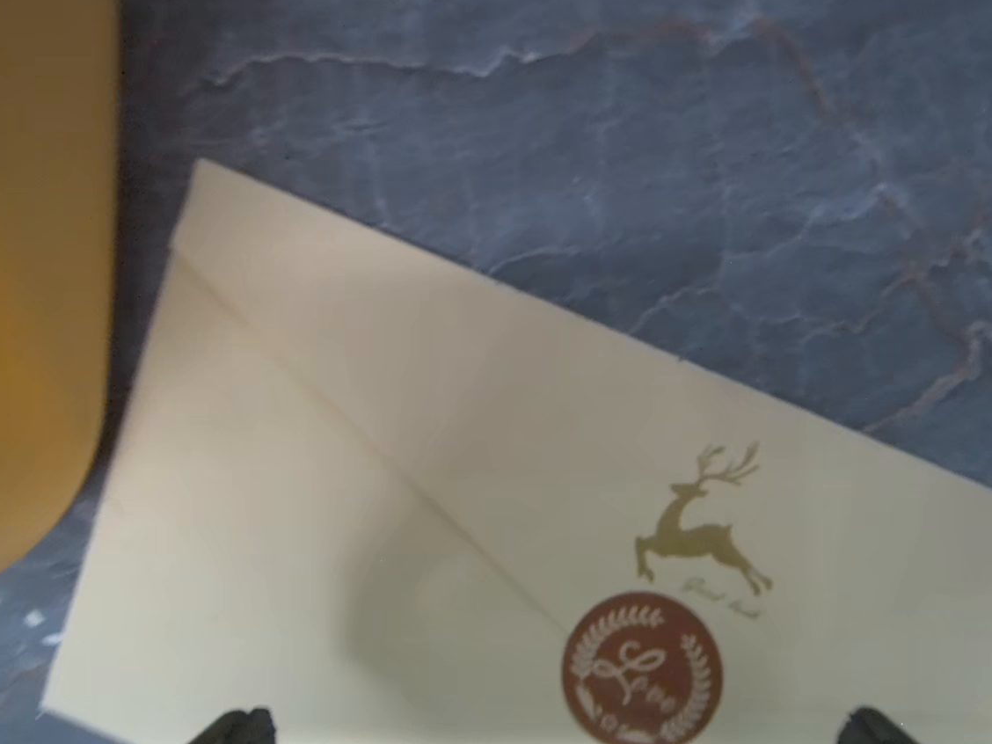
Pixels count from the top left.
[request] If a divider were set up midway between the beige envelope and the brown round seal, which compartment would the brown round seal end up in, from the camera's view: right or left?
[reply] Right
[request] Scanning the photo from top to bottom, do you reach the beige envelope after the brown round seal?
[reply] No
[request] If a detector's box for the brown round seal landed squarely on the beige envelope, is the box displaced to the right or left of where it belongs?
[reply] Left
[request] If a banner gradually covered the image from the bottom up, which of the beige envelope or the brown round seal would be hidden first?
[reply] The brown round seal
